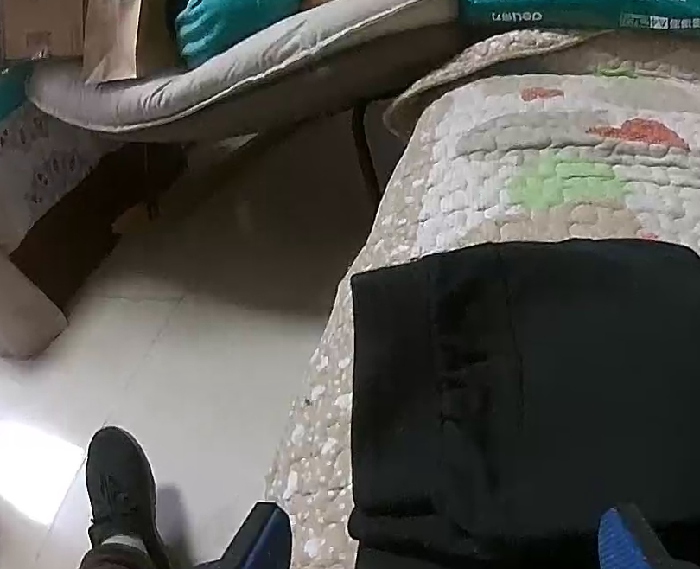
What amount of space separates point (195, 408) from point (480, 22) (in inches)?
26.03

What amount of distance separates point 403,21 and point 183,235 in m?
0.745

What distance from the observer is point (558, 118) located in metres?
0.456

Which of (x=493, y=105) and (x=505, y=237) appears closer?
(x=505, y=237)

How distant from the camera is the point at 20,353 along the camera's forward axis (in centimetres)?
98.5

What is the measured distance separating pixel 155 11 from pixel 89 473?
640 millimetres

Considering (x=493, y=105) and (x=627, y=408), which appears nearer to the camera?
(x=627, y=408)

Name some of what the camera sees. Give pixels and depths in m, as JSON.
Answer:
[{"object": "black pants", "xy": [561, 427], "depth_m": 0.175}]

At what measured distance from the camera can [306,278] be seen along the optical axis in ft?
3.047

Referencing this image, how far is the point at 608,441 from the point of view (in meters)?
0.163

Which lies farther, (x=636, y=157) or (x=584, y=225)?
(x=636, y=157)

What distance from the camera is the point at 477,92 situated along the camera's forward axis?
54.2cm

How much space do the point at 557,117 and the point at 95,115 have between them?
2.229 feet

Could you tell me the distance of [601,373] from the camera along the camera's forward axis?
18.6cm

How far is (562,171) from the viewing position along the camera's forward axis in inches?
15.47

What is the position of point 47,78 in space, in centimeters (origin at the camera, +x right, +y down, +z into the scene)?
(-57.5, -39.9, 82.5)

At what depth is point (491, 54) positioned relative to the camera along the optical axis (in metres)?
0.571

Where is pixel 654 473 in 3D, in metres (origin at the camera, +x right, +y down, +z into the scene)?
(0.098, 0.060, 0.144)
